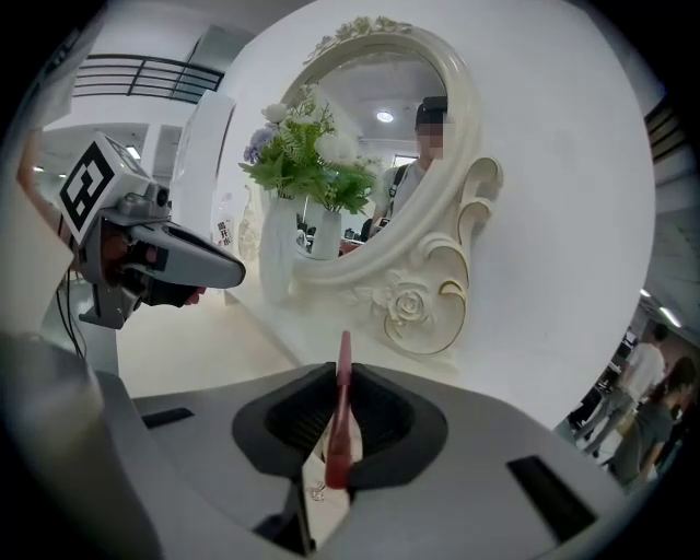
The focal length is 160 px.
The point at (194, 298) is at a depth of 5.4 in.
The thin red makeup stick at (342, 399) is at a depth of 3.8 in.
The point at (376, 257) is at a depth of 9.8 in.
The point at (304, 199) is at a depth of 12.0 in.
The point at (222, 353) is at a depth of 10.7 in.
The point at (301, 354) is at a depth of 9.0 in.
